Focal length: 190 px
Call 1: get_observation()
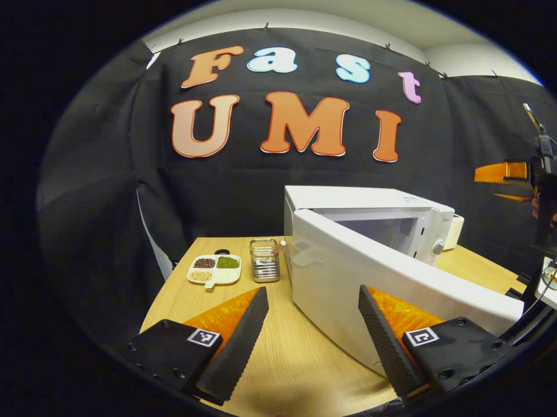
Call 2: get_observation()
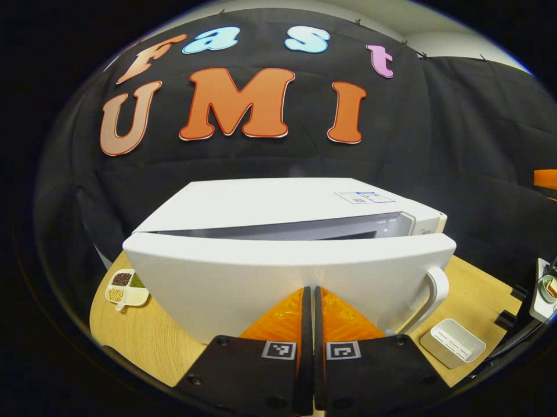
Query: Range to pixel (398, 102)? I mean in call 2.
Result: 61.8 centimeters
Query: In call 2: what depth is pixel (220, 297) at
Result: 13.3 centimeters
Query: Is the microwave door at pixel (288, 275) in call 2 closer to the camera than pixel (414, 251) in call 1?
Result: yes
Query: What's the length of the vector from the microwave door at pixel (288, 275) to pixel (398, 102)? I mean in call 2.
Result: 98.4 centimeters
